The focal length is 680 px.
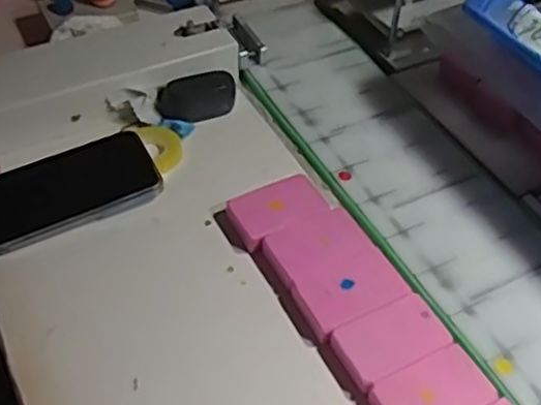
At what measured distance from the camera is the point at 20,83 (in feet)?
1.811

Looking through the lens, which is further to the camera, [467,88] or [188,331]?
[467,88]

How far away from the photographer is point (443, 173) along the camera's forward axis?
0.553m

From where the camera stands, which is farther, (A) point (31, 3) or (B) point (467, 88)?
(A) point (31, 3)

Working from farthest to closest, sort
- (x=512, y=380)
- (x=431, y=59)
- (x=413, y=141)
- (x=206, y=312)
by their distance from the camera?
1. (x=431, y=59)
2. (x=413, y=141)
3. (x=206, y=312)
4. (x=512, y=380)

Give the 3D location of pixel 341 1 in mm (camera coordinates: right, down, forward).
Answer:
(77, -218, 732)

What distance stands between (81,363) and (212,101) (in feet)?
0.829

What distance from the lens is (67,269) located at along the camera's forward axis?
1.564ft

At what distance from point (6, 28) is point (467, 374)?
1.914ft

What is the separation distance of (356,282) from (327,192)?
0.334 feet

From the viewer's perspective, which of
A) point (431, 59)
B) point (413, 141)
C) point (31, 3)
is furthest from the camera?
point (31, 3)

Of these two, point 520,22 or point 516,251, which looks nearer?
point 520,22

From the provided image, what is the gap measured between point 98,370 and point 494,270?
28.0 cm

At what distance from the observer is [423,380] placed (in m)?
0.408

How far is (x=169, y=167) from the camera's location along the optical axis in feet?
1.818

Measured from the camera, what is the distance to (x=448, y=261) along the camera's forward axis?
0.485m

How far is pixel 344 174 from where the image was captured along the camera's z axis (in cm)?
54.0

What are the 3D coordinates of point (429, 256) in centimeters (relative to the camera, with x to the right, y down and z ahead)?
(11.6, 3.9, 48.9)

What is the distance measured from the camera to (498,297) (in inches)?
18.34

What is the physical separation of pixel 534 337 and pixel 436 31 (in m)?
0.335

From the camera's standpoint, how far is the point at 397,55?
0.668 m

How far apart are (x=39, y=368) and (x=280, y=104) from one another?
30.1 centimetres

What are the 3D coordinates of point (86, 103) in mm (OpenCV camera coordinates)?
(-152, -82, 568)
